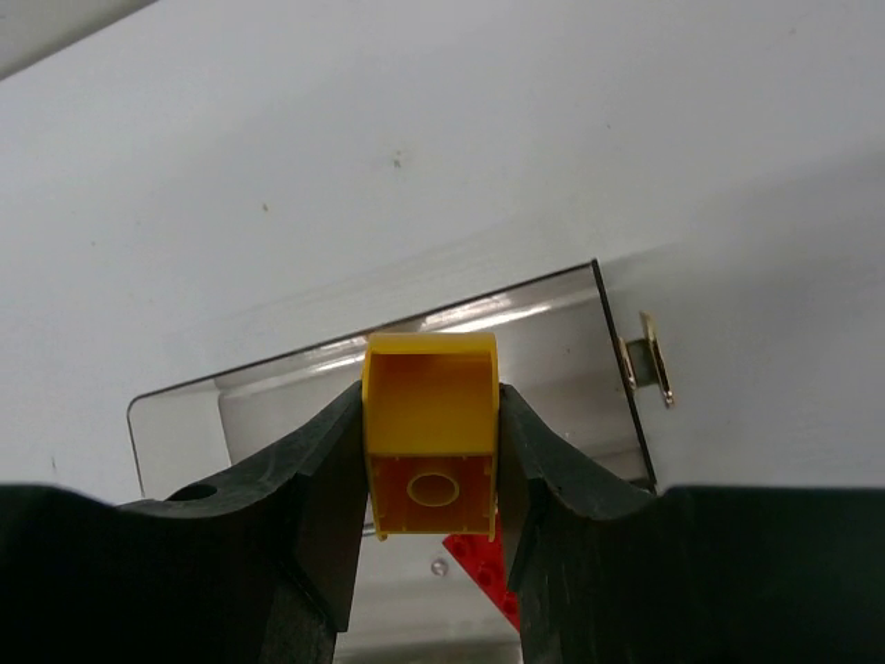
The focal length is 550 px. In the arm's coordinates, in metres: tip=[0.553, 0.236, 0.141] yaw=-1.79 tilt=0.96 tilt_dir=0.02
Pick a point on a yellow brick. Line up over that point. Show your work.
Yellow brick: at (430, 415)
Where the gripper would land: (433, 397)
Gap right in the picture ≈ 0.006 m
Gap up in the picture ≈ -0.003 m
Picture right, in the arm's axes = (cos(yaw), sin(yaw)) = (cos(-1.79), sin(-1.79)) = (-0.217, -0.976)
Picture up, in the arm's axes = (-sin(yaw), cos(yaw)) = (0.976, -0.217)
Move = gap right × picture right + gap up × picture up = 0.006 × (-0.217, -0.976) + (-0.003) × (0.976, -0.217) = (-0.004, -0.005) m
Target = tip + move = (0.553, 0.236) + (-0.004, -0.005) = (0.549, 0.231) m
Distance to move = √((-0.004)² + (-0.005)²) = 0.006 m
Lined up already (within 0.02 m)? 0.006 < 0.02, so yes
